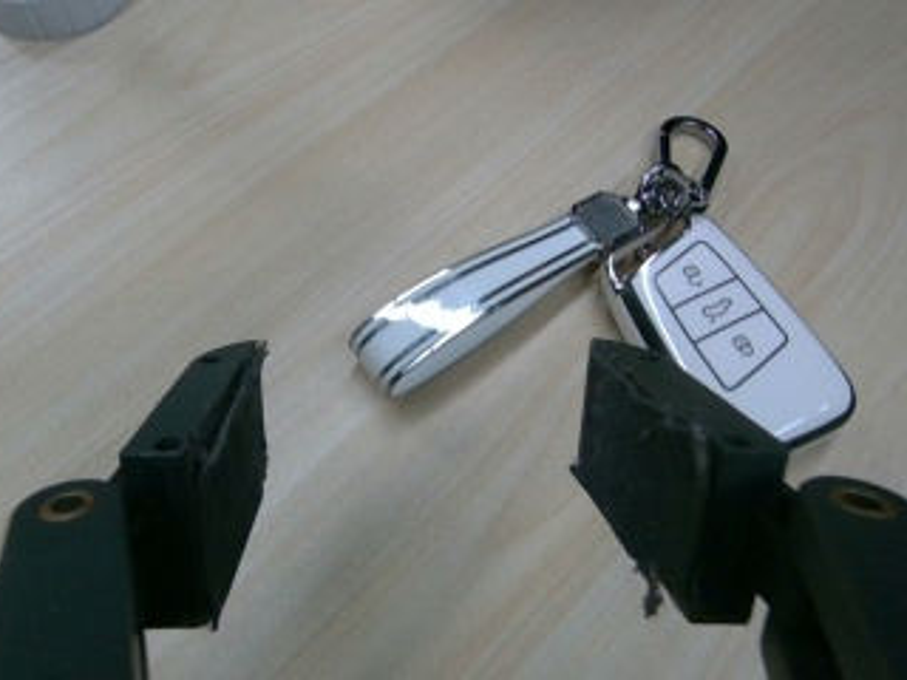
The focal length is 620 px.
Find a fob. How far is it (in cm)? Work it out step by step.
Pixel: (701, 307)
Edge pixels: (648, 253), (811, 437)
Size in pixels = √((811 - 648)² + (437 - 253)²) = 246 px
Real size ≈ 5.8 cm
Depth = focal length × real size / size in pixels = 620 × 5.8 / 246 = 14.6 cm
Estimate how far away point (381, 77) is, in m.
0.217
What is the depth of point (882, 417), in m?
0.158
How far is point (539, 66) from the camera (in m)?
0.219
